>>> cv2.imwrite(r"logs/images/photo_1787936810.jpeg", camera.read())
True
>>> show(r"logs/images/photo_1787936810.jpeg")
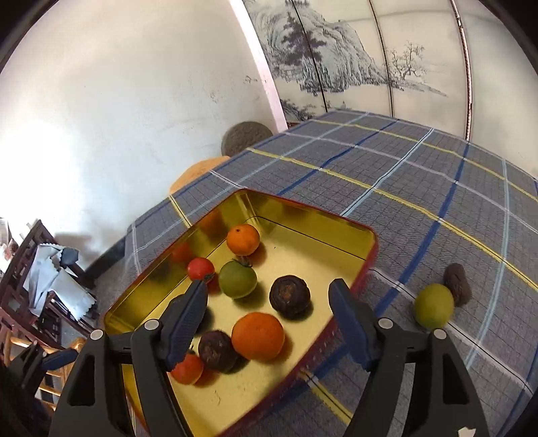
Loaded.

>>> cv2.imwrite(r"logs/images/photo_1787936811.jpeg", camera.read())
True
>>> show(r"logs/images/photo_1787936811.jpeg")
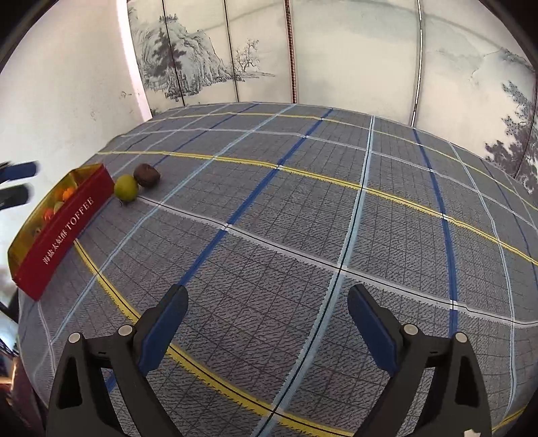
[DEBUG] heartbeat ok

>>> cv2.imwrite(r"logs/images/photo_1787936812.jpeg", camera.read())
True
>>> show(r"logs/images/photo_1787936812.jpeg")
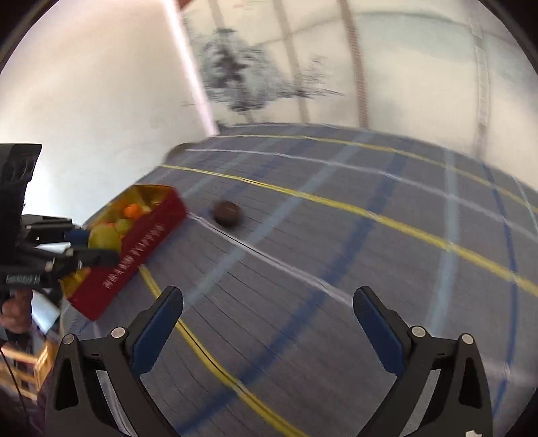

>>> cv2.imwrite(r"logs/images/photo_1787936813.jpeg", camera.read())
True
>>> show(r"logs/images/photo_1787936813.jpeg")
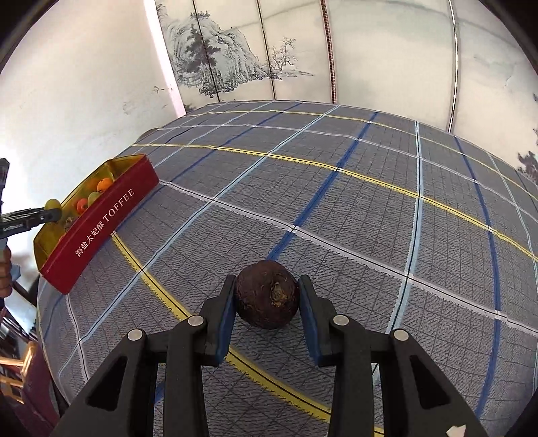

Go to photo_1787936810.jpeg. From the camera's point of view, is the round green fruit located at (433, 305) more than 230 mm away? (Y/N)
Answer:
N
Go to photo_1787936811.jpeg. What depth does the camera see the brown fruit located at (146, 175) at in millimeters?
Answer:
234 mm
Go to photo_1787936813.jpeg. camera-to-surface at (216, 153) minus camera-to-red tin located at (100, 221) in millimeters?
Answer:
116 mm
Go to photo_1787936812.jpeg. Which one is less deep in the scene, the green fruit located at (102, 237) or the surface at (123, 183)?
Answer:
the green fruit located at (102, 237)
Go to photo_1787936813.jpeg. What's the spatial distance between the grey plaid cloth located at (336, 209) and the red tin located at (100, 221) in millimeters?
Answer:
282 mm
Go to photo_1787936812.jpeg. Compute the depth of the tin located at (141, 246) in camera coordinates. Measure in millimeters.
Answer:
245 mm
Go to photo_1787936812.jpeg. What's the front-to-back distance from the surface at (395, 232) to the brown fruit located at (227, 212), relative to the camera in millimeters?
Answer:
63 mm
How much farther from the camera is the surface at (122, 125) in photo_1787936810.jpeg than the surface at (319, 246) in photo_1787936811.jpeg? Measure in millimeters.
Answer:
906 mm
